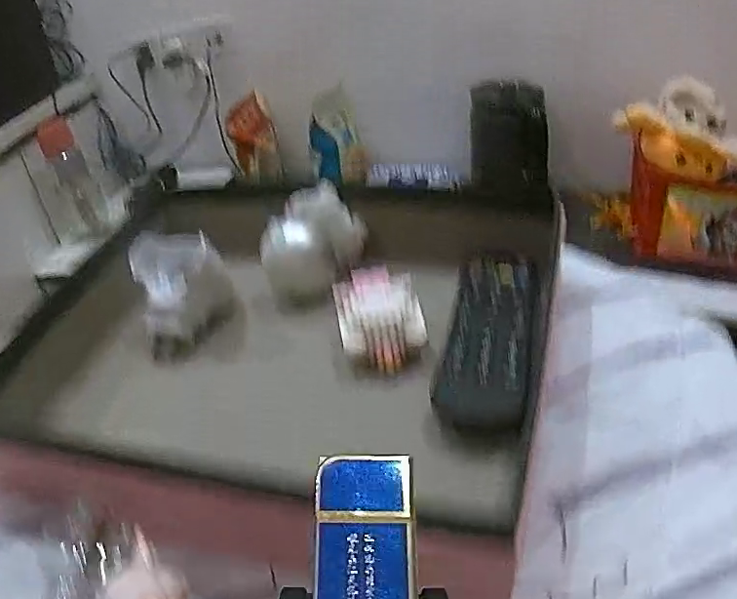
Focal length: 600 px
Query: How far off is point (x=731, y=361) from whoever took this picture? A rough figure will do.
Result: 29 cm
Query: How far back from the lens is point (x=216, y=550)? A rough figure will do.
Result: 23 cm
Query: Estimate the true distance between point (x=303, y=253) and point (x=198, y=352). A rough figure will do.
Result: 8 cm
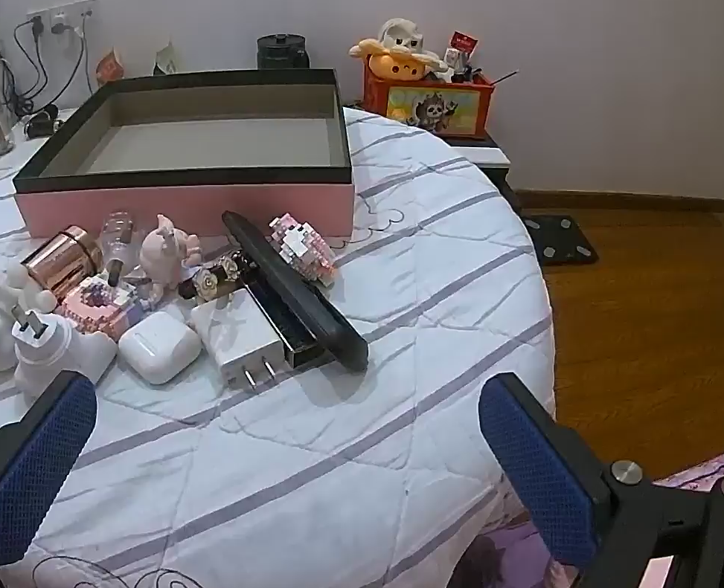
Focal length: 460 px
Query: How far off is point (x=646, y=121) from whoever took this picture? A rough figure will do.
Result: 149 cm
Query: How far back from the lens is point (x=68, y=311)? A rough figure will do.
Result: 25 cm
Query: Estimate the true distance between point (x=528, y=438) and point (x=303, y=290). A rough figure will do.
Result: 19 cm
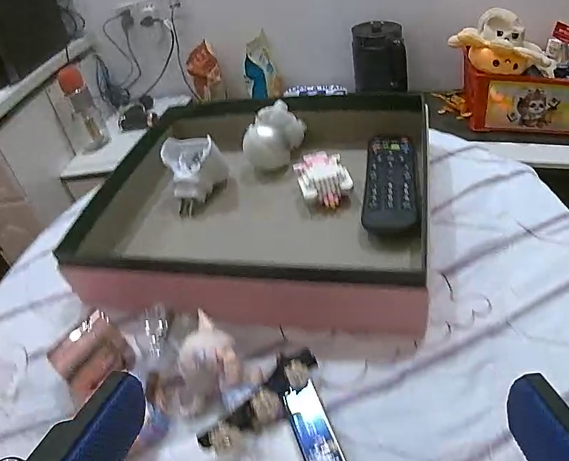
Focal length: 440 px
Query: How far off is point (x=341, y=360) from whoever took this picture? A rough figure will do.
Result: 27 cm
Query: How far back from the lens is point (x=534, y=298)? A rough figure will do.
Result: 27 cm
Query: Estimate the true distance between point (x=534, y=298) and point (x=156, y=305). A rough figure will do.
Result: 28 cm
